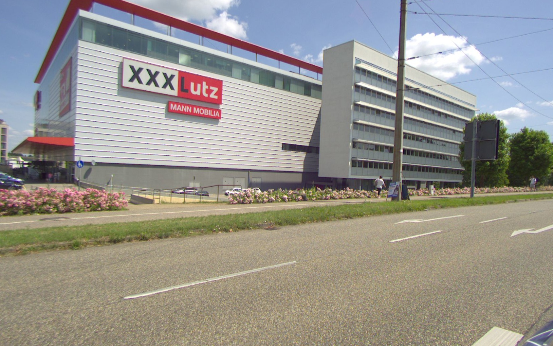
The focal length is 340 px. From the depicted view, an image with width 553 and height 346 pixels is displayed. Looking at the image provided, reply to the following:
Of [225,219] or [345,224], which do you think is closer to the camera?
[225,219]

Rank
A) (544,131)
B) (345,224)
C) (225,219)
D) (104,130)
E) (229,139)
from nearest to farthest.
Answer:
(225,219) < (345,224) < (544,131) < (104,130) < (229,139)

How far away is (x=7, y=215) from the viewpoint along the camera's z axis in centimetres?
1000

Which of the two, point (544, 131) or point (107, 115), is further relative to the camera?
point (107, 115)

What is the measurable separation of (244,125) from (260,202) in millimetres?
52517

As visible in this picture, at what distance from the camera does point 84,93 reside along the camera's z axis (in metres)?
48.8

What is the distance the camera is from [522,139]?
145ft

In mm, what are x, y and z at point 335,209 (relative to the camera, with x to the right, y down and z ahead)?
(2249, 1335, 12982)

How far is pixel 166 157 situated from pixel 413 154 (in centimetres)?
5374

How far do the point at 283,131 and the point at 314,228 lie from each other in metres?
65.2

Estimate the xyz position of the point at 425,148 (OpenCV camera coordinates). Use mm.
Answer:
(33971, -5320, 78115)

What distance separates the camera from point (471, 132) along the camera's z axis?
1004 inches

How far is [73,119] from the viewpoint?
49.2 meters

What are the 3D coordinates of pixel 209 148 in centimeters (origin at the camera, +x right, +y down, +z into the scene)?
(-1254, -434, 6242)

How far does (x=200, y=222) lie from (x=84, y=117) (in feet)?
160

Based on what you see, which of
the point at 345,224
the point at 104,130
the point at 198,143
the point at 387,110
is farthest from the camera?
the point at 387,110

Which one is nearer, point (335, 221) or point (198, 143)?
point (335, 221)

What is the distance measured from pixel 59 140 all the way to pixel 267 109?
127 feet

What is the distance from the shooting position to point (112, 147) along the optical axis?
51501 mm

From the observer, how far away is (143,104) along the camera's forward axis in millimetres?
54401

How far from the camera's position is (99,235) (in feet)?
23.5

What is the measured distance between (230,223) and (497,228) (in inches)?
311

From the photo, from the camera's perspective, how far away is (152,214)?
422 inches
